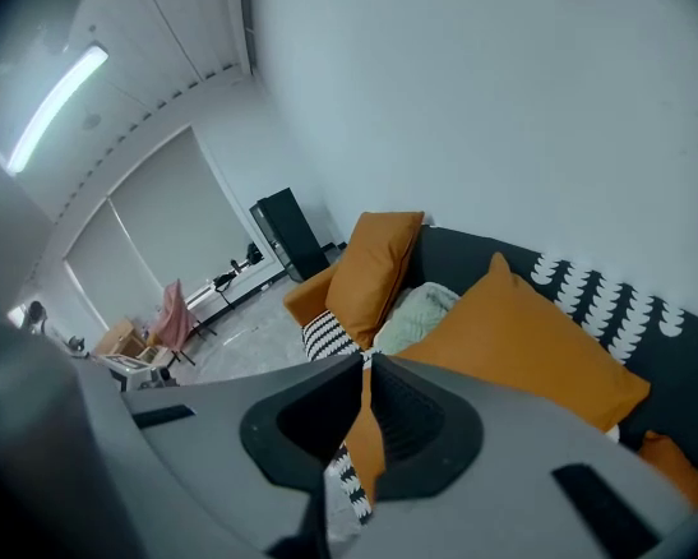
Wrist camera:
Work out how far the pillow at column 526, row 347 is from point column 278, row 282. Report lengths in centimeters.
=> 286.4 centimeters.
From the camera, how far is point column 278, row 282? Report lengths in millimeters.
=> 2774 millimeters.
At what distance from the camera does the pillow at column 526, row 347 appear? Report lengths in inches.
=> 8.4 inches.
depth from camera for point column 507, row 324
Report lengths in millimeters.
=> 253 millimeters.
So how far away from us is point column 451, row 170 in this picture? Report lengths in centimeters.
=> 42.7 centimeters.
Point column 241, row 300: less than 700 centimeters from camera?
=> Yes.
